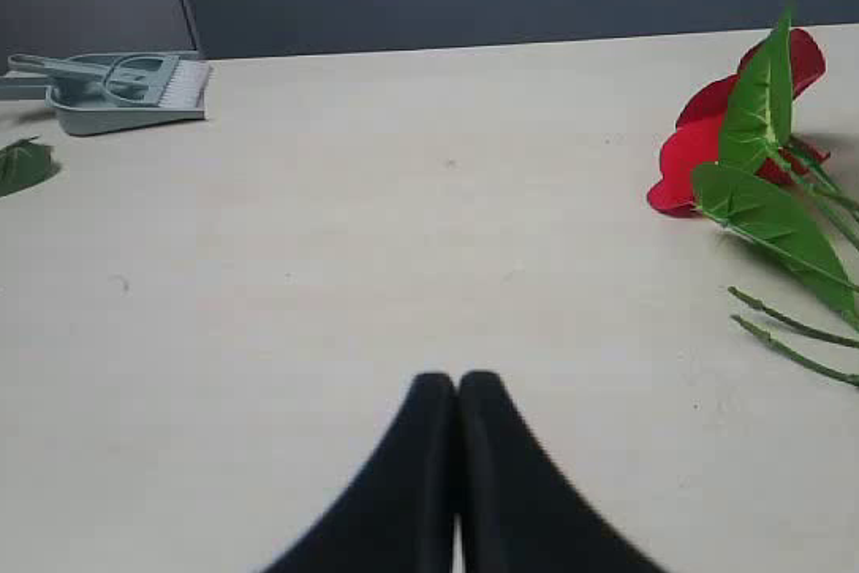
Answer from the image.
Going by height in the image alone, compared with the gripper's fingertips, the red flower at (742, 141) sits higher.
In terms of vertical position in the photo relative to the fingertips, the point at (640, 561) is further down.
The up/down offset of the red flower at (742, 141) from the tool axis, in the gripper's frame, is 27 millimetres down.
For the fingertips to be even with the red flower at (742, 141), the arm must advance 280 millimetres.
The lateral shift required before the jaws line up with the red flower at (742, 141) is 147 millimetres right.
